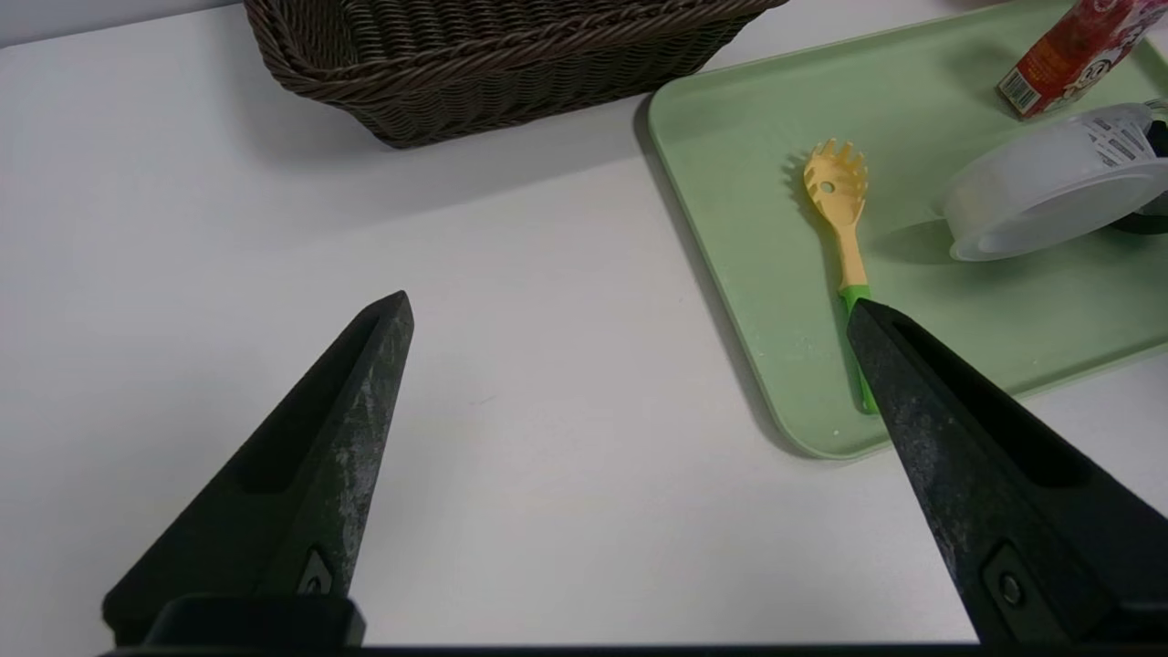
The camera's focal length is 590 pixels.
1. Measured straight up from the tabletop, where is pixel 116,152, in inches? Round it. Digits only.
0
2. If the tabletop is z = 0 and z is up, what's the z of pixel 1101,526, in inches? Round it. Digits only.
10
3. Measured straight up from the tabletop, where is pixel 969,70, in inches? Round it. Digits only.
0
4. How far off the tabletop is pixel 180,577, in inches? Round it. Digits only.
10
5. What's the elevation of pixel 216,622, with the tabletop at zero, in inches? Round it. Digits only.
10
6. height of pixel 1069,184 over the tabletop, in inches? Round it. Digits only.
4
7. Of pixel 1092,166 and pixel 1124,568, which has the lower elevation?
pixel 1092,166
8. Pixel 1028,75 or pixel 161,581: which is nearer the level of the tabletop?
pixel 1028,75
